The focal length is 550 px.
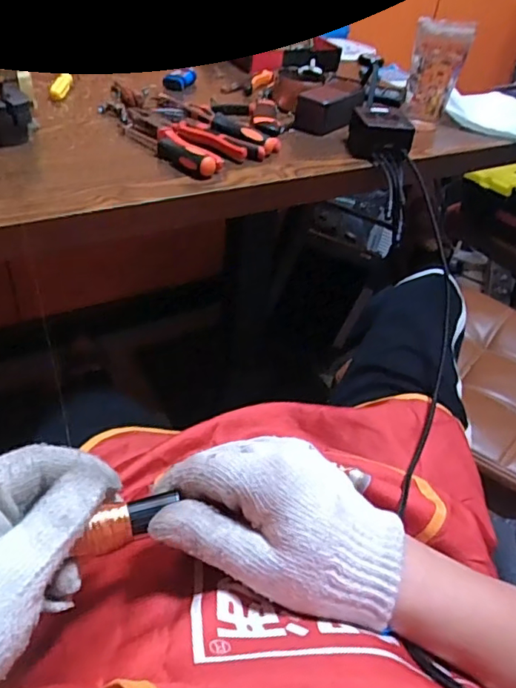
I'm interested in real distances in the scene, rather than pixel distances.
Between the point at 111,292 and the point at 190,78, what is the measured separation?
493 millimetres

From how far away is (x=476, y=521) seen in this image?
1.664ft

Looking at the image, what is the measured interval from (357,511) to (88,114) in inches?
26.51

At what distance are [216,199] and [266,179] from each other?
1.412ft

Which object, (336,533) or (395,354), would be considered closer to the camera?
(336,533)

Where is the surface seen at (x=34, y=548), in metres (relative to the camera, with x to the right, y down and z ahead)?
(-0.107, 0.098, 0.260)

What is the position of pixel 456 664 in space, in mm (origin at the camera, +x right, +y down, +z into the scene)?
(109, 176, 300)

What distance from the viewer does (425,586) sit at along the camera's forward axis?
0.30 m

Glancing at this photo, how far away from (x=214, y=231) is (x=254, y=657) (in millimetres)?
959

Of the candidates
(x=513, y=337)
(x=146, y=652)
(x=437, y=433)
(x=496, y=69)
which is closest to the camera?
(x=146, y=652)

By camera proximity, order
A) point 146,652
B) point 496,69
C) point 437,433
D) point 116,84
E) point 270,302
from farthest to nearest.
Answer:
point 496,69 → point 270,302 → point 116,84 → point 437,433 → point 146,652

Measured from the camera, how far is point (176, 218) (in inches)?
44.10

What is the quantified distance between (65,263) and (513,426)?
0.90 metres

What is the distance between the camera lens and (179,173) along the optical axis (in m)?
0.68

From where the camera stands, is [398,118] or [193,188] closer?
[193,188]

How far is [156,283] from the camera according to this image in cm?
120.6

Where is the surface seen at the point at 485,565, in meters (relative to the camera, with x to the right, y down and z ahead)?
(0.199, 0.194, 0.477)

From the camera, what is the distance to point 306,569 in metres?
0.28

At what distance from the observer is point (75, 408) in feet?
2.49

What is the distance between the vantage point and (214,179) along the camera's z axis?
662mm

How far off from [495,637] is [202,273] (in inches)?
38.53

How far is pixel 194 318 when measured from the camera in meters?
1.25

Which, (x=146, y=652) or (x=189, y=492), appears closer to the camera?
(x=146, y=652)
